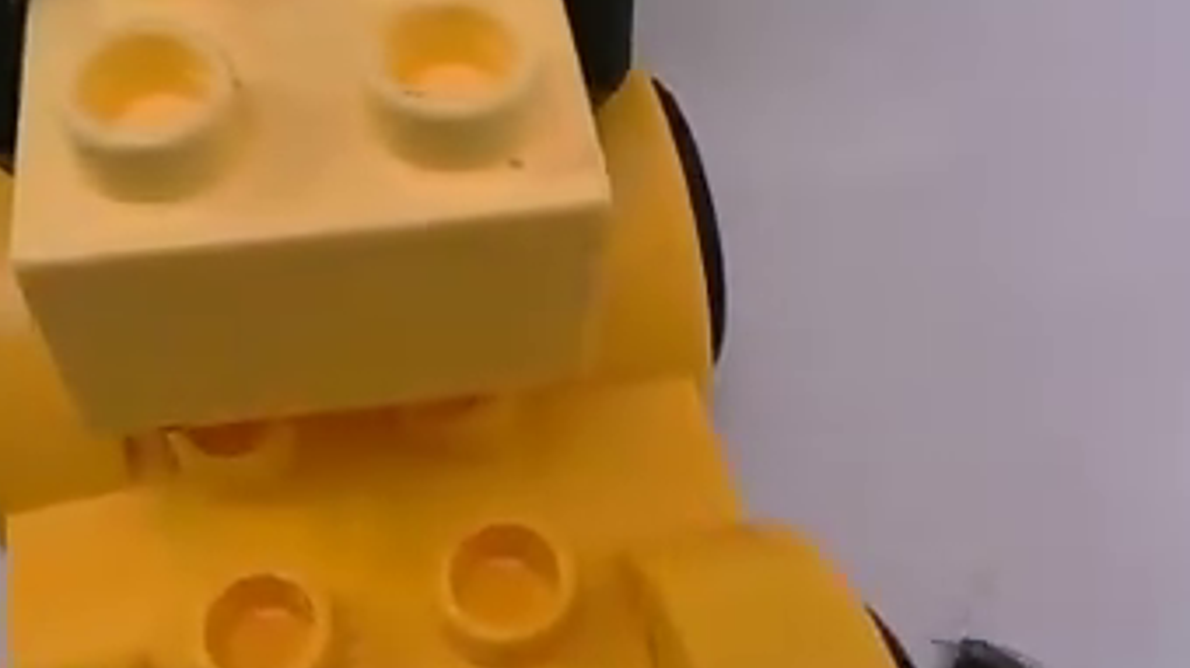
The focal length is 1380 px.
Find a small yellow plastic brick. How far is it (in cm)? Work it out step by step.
Position in the image: (313, 190)
Edge pixels: (20, 143), (585, 94)
Span in pixels = √((585 - 20)² + (143 - 94)²) = 567 px
Physical span ≈ 3.2 cm
Distance from the camera = focal length · physical span / span in pixels = 1380 · 3.2 / 567 = 7.8 cm
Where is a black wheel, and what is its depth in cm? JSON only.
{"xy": [687, 148], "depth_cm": 10.7}
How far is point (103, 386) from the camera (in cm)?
7.9
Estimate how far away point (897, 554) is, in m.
0.115
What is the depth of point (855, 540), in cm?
11.6
